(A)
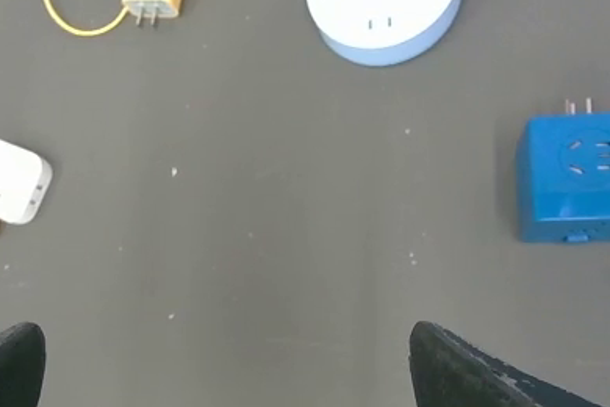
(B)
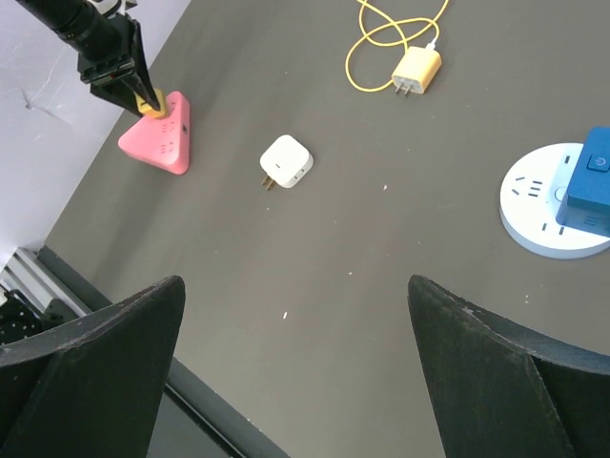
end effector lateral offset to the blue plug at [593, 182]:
20.8 centimetres right
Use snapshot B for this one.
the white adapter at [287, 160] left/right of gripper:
Left
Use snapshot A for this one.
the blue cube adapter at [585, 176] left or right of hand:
Right
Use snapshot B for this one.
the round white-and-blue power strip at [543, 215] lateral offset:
21.1 centimetres right
